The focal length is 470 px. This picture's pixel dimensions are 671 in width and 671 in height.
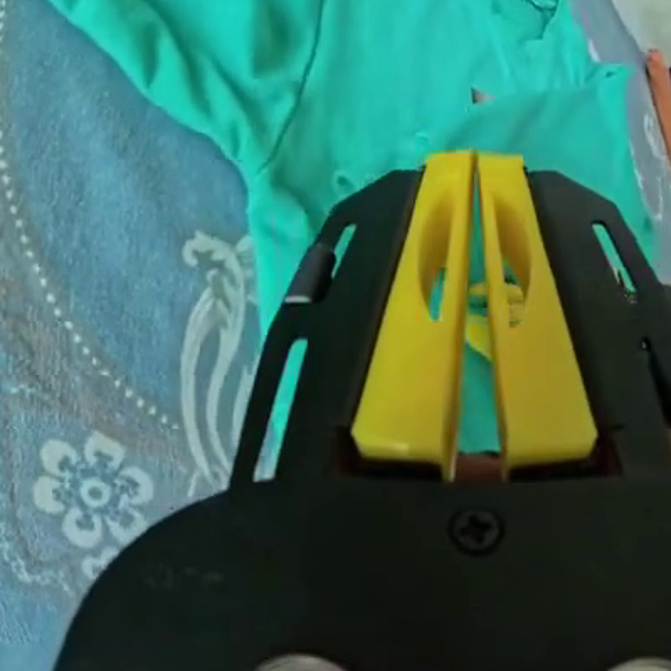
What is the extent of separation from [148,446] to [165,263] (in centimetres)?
9.4

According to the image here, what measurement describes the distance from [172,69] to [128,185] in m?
0.067

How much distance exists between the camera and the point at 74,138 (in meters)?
0.220

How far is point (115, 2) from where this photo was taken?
200 millimetres

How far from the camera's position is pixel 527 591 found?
0.051m

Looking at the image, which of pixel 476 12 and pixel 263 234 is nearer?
pixel 263 234

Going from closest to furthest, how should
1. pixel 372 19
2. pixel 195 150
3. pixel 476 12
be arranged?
pixel 195 150 → pixel 372 19 → pixel 476 12

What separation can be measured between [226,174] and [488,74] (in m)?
0.385

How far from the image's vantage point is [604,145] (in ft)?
2.296

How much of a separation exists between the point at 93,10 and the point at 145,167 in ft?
0.288

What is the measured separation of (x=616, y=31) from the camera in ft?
3.284

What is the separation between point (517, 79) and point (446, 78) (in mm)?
173

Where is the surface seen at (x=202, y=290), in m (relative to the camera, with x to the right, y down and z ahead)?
(-0.074, -0.022, 0.267)

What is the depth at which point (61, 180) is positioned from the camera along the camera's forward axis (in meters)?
0.217

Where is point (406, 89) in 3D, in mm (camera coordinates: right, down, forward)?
(57, -219, 384)

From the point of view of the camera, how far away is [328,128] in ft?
1.062

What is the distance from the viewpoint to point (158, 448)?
0.245m

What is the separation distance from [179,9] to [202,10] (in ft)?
0.049

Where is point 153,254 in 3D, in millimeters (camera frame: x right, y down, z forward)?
(-98, -37, 248)

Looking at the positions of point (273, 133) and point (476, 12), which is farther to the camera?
point (476, 12)

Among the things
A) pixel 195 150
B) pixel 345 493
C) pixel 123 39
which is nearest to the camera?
pixel 345 493

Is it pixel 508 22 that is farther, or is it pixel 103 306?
pixel 508 22

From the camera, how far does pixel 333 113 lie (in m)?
0.326
